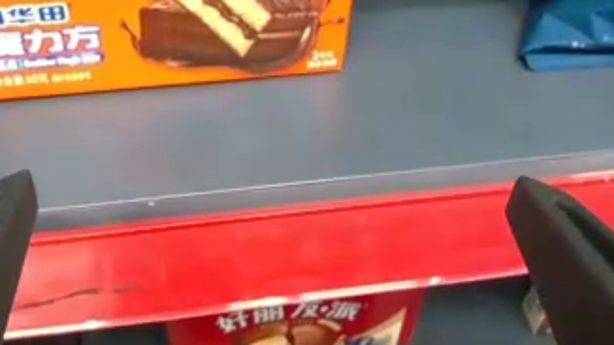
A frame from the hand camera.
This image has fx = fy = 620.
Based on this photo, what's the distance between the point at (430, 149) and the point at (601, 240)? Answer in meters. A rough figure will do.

0.16

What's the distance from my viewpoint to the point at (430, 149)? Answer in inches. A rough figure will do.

11

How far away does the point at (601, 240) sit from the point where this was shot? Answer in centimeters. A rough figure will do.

11

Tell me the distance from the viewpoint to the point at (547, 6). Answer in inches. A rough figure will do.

13

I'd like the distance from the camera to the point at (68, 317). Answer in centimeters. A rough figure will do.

23

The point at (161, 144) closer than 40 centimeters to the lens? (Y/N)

Y

